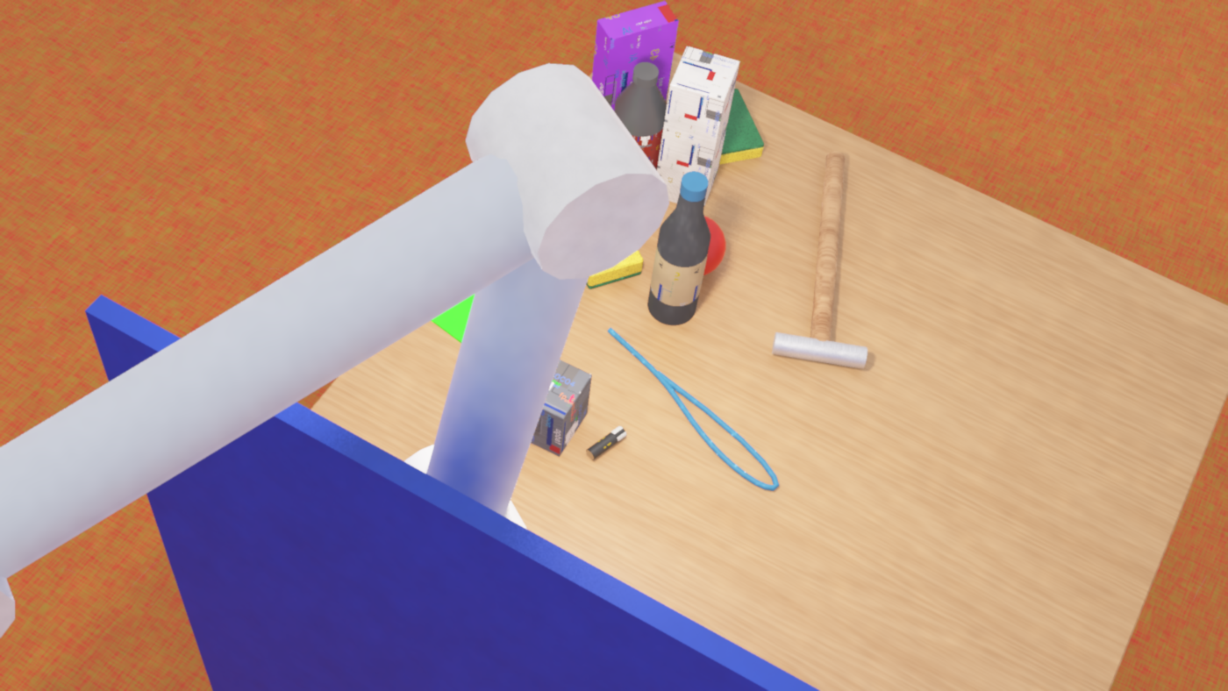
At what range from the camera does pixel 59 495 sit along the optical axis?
1107mm

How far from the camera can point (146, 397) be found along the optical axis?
43.73 inches

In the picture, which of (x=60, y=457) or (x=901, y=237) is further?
(x=901, y=237)

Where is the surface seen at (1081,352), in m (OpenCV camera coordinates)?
(0.574, 0.009, 1.907)

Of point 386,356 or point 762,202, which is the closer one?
point 386,356

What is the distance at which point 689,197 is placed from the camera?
1.710m

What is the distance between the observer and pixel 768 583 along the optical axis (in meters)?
1.692

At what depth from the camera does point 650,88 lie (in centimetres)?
185.5

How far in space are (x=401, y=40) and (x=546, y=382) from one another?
191.9 centimetres

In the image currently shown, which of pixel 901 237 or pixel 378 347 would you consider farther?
pixel 901 237

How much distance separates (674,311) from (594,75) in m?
0.349

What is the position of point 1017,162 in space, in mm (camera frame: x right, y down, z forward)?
(787, -357, 3034)

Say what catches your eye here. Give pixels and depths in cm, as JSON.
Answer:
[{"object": "battery", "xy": [606, 443], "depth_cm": 176.2}]

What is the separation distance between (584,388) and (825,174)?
503mm

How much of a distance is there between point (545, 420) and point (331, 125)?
55.30 inches

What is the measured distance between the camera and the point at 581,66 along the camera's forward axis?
3.090 meters

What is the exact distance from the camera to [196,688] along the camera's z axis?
229.2 cm

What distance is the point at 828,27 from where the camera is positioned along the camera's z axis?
3210mm
